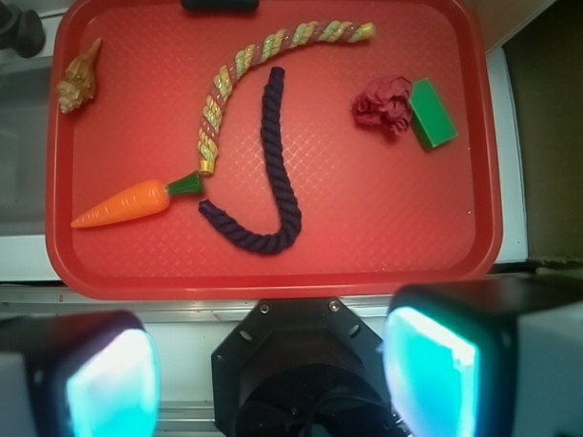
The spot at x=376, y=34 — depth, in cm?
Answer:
Approximately 30.4 cm.
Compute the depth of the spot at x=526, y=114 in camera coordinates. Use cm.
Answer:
Approximately 30.3 cm.
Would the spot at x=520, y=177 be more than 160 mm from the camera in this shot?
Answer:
Yes.
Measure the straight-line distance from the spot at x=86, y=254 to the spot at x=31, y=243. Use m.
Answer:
Approximately 0.058 m.
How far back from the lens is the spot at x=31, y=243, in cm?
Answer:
Approximately 26.9 cm.
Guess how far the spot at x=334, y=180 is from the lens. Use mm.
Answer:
Approximately 290 mm.
